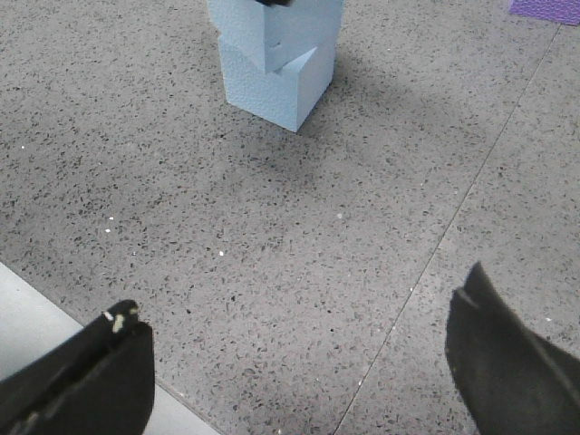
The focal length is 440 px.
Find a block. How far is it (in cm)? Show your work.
Pixel: (283, 95)
Edges: (224, 82), (327, 86)
Size in the image = sqrt((327 - 224)^2 + (86 - 82)^2) = 103 px
True size ≈ 7.5 cm
Depth = focal length * true size / size in the image = 440 * 7.5 / 103 = 32.0 cm
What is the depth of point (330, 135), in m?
0.316
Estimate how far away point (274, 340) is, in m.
0.245
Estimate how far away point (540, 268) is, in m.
0.267
